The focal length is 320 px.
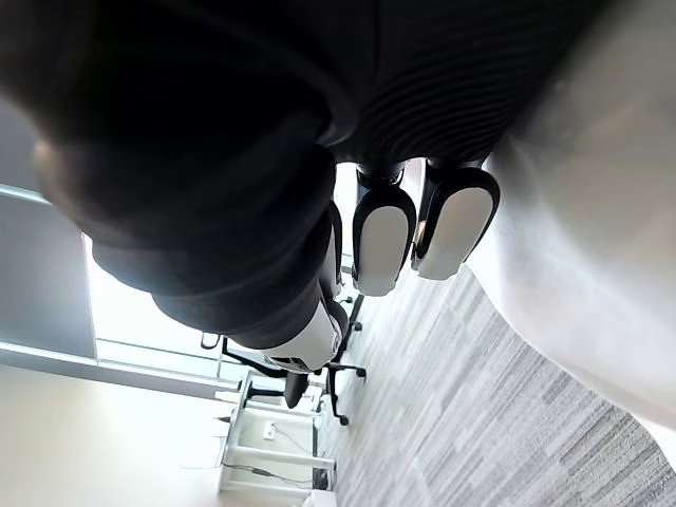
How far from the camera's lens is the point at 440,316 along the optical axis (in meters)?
1.074

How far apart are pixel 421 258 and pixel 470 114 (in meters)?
0.048

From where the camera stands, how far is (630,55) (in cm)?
6.5

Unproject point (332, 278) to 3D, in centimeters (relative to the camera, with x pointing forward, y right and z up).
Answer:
(10.6, 0.0, -0.4)

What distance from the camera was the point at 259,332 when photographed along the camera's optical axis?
0.282 feet

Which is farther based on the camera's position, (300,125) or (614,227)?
(614,227)

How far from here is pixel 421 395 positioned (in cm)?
108.5

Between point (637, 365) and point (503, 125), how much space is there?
0.077 m

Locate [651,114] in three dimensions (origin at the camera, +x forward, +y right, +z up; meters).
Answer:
(0.067, 0.068, 0.033)

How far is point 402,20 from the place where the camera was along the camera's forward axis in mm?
52

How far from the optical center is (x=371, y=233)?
0.292 feet

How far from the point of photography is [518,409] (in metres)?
0.748

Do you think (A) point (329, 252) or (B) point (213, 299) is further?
(A) point (329, 252)

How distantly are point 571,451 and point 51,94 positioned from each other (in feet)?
2.720

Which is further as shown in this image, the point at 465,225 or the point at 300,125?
the point at 465,225

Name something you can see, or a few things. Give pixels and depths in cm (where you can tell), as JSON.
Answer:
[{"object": "black office chair", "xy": [333, 396]}, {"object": "white sheet", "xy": [593, 254], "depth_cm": 8.7}]

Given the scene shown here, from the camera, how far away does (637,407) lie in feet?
0.317
